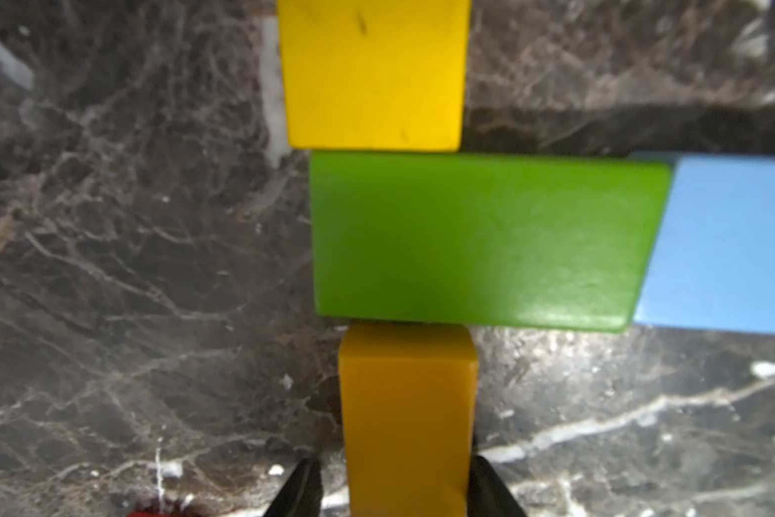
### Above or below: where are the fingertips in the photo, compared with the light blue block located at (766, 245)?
below

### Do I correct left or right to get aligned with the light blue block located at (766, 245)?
right

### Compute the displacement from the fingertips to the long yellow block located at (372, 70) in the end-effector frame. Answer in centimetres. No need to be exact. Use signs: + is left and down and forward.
0, -9, 0

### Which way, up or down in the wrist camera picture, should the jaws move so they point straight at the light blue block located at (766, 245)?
up

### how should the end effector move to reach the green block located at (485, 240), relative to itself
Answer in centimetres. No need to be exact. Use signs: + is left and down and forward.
-2, -7, -1

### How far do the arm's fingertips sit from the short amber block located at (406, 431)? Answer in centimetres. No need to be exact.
3

